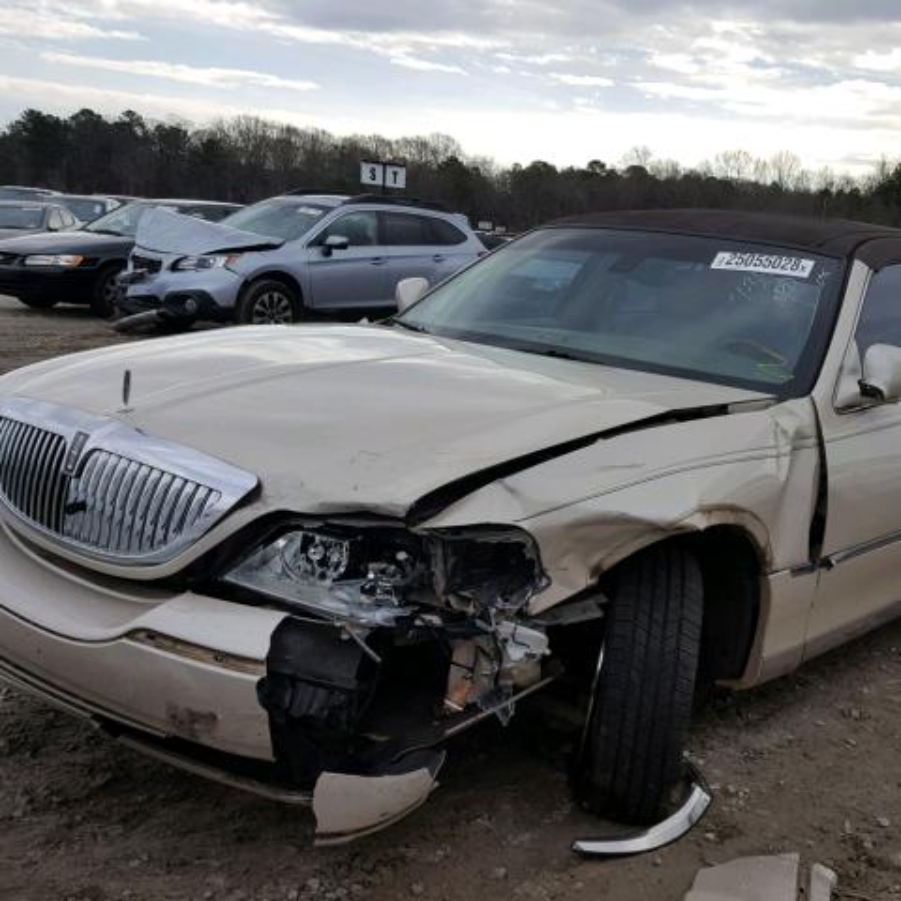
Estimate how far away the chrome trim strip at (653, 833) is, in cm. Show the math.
Edge pixels: (574, 853), (697, 765)
Real size ≈ 39.4 cm
Size in pixels = √((697 - 574)² + (853 - 765)²) = 151 px
Focal length ≈ 1130 px
Distance = focal length × real size / size in pixels = 1130 × 39.4 / 151 = 294.8 cm
